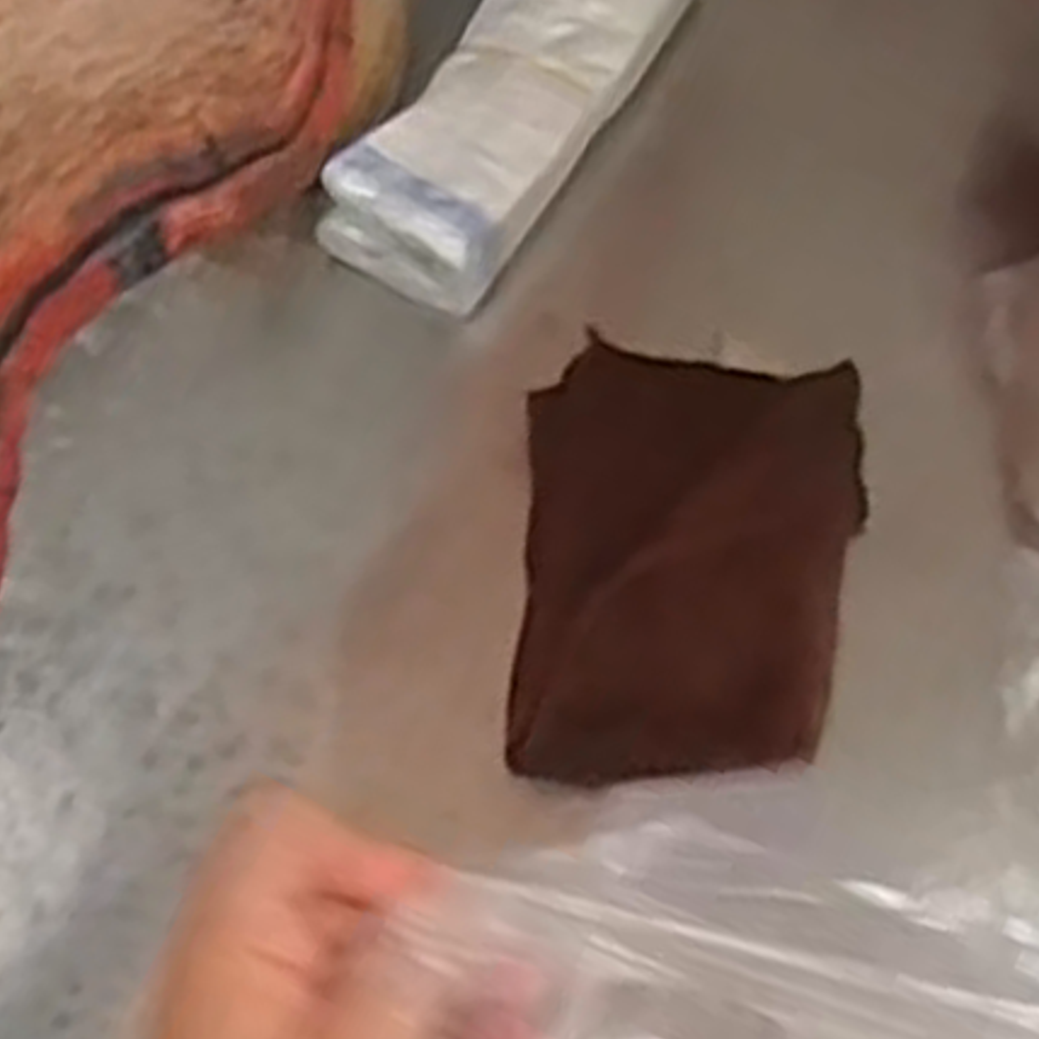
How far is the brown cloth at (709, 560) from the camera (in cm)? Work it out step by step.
Edges: (591, 331), (591, 790)
True size ≈ 17.5 cm
Size in the image = 790 - 331 = 459 px
Focal length ≈ 1800 px
Distance = focal length · true size / size in the image = 1800 · 17.5 / 459 = 68.6 cm
